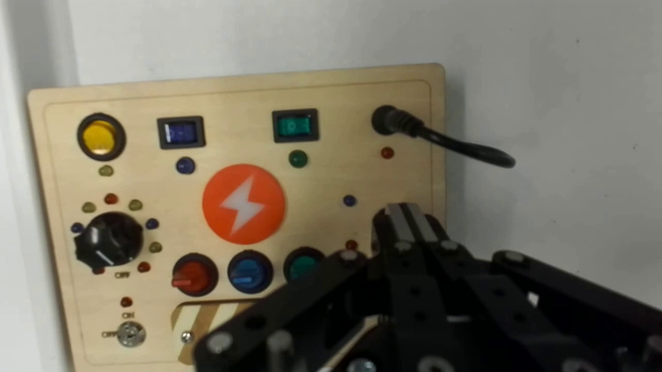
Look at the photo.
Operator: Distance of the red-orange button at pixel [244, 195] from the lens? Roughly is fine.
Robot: From the viewpoint of this photo, the red-orange button at pixel [244, 195] is 7 inches away.
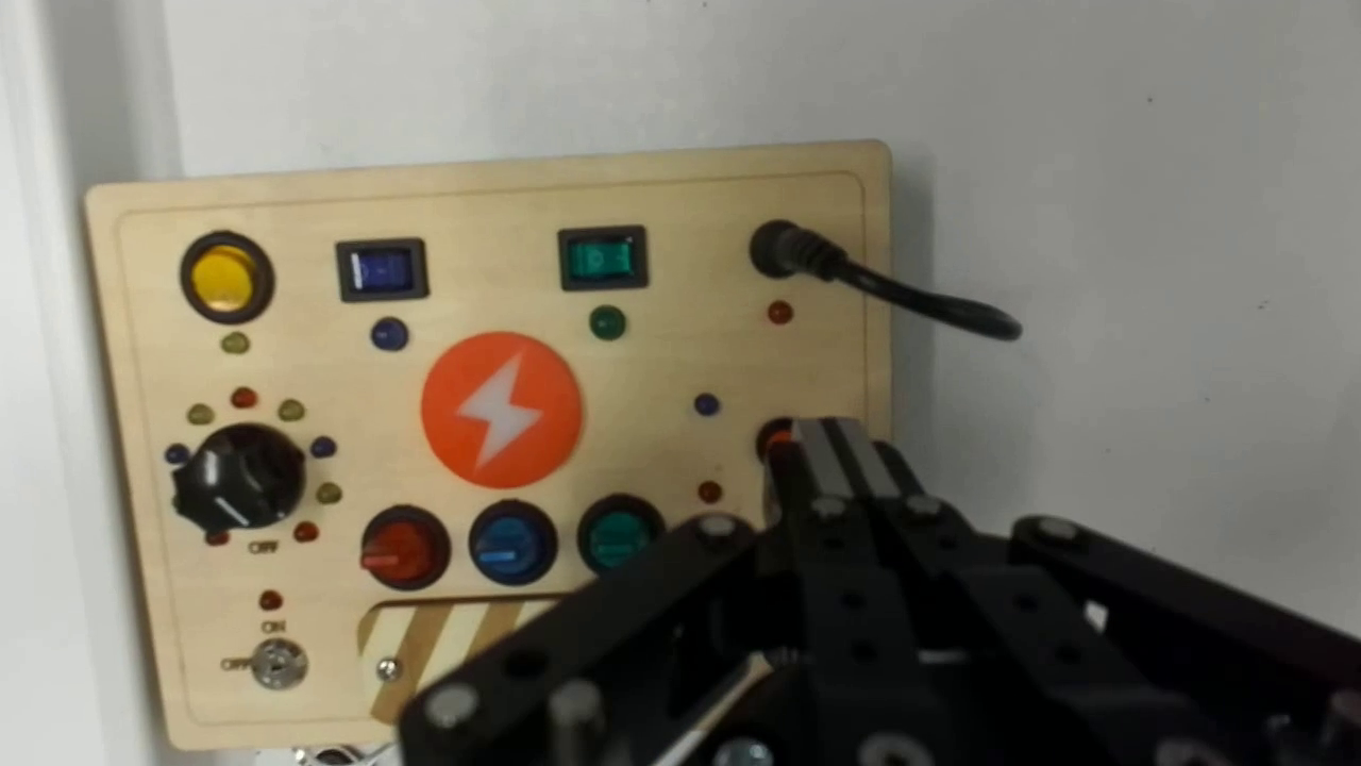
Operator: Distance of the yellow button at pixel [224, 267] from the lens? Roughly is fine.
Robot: From the viewpoint of this photo, the yellow button at pixel [224, 267] is 8 inches away.
